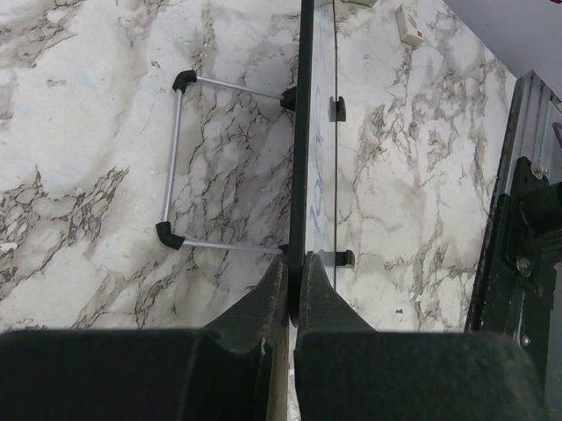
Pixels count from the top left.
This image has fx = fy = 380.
| distance from camera to point x=389, y=210 | 41.4 centimetres |
| point x=487, y=91 depth from viewpoint | 58.5 centimetres |
| depth to point x=349, y=96 | 44.0 centimetres |
| depth of point x=304, y=26 | 16.2 centimetres |
| camera-to-point x=527, y=155 distance | 57.0 centimetres |
| depth reading for point x=109, y=291 | 27.6 centimetres |
| point x=519, y=152 observed depth | 56.1 centimetres |
